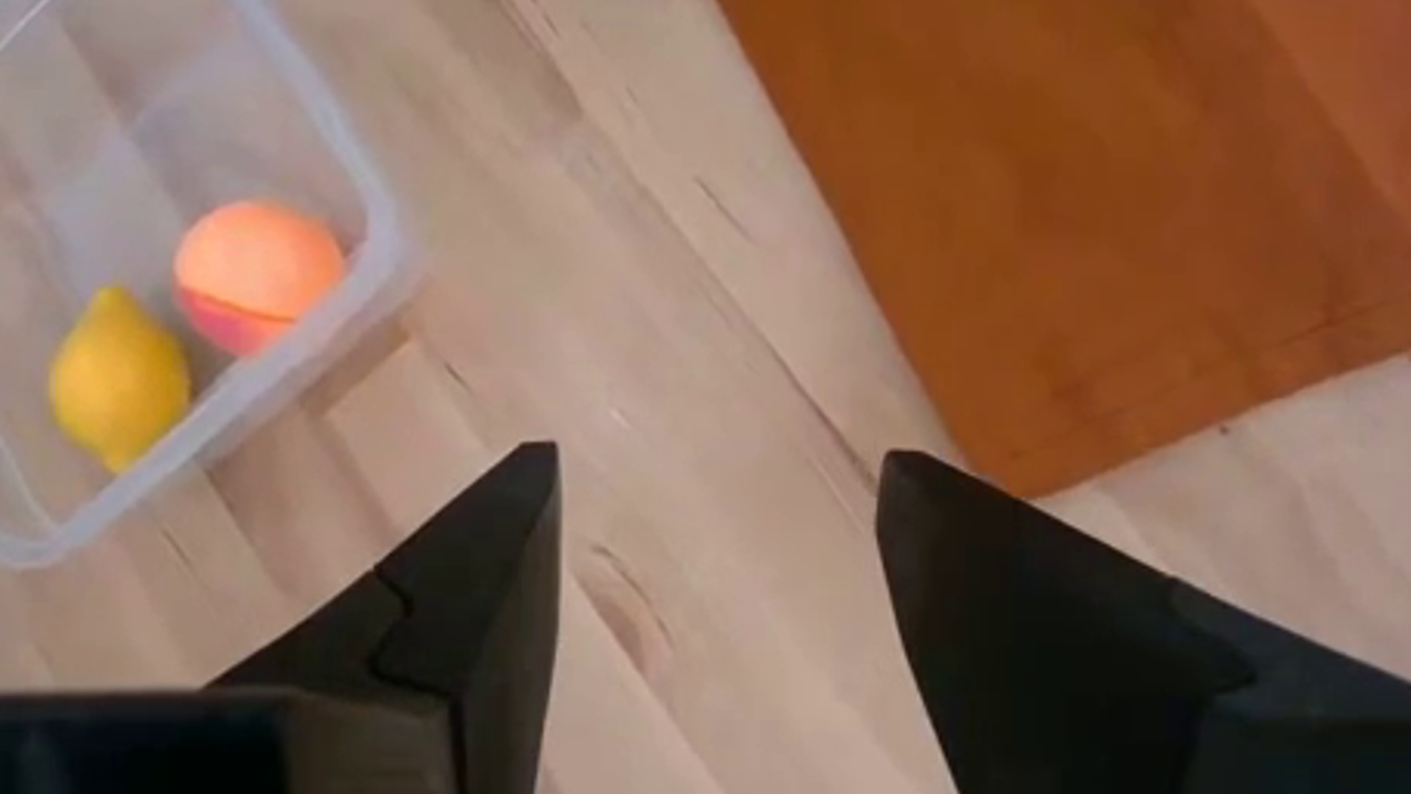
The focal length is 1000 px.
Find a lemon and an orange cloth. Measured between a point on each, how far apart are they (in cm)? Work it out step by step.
Lemon: at (118, 378), depth: about 32.4 cm
Orange cloth: at (1168, 1), depth: about 26.9 cm
Difference across the image: about 32.8 cm
Depth difference = 32.4 - 26.9 = 5.5 cm
Distance = sqrt(difference across the image^2 + depth difference^2) = sqrt(32.8^2 + 5.5^2) = 33.3 cm
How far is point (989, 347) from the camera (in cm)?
28.0
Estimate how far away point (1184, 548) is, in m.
0.27
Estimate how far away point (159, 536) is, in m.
0.36
